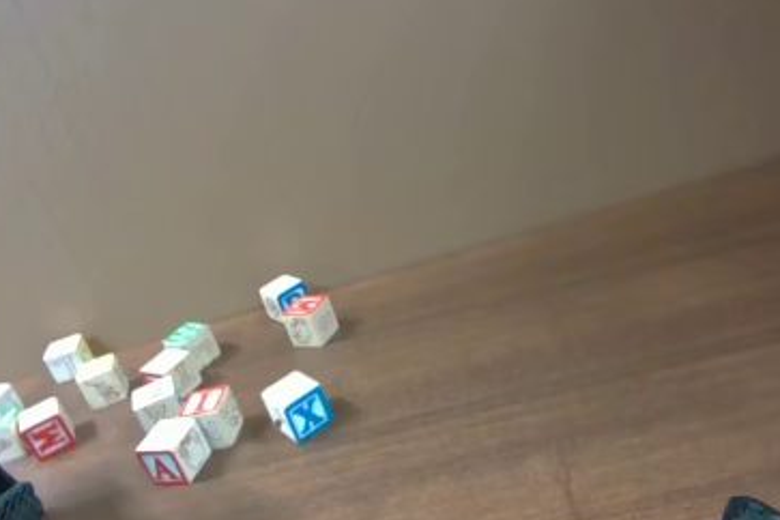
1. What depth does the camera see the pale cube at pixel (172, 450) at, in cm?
Approx. 42.4 centimeters.
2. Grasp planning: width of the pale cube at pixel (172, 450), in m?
Approx. 0.040 meters.
